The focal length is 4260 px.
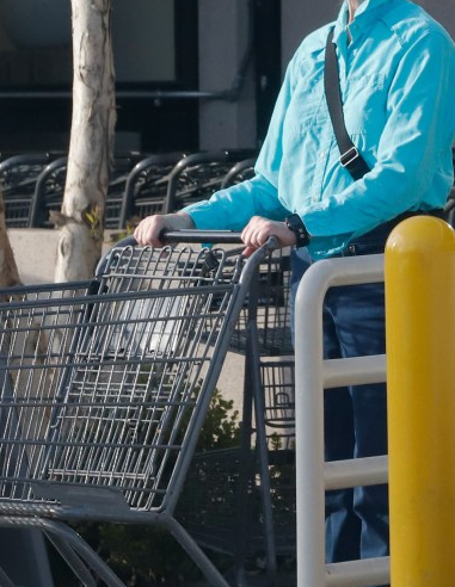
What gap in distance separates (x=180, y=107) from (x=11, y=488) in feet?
43.8

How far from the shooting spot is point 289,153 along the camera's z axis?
1045 centimetres

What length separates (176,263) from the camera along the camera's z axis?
37.3 ft

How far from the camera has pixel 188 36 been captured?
79.6ft

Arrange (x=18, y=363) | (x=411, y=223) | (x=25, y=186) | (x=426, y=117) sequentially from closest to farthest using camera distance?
(x=411, y=223)
(x=426, y=117)
(x=18, y=363)
(x=25, y=186)

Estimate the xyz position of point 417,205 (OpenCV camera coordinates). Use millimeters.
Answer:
(446, -206, 9984)

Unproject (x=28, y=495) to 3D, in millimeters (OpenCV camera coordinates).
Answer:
(-509, 517, 10860)

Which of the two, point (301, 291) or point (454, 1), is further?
point (454, 1)

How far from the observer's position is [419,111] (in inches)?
384

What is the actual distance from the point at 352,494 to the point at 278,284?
2673 millimetres

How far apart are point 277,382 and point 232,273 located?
6.66 ft

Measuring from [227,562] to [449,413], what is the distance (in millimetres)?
6040

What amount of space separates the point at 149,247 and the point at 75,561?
47.9 inches

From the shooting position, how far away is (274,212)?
11.0 metres

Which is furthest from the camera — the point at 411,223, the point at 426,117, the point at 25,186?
the point at 25,186

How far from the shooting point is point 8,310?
10.8 m

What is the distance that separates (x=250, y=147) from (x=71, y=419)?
40.7ft

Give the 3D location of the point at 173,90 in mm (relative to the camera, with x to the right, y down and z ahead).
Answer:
(-306, -1158, 24204)

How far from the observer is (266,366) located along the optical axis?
1296 centimetres

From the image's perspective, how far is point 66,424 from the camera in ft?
36.4

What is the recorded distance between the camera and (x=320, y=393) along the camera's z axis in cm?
785

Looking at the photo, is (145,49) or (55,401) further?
(145,49)

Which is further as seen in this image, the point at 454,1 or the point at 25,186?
the point at 454,1
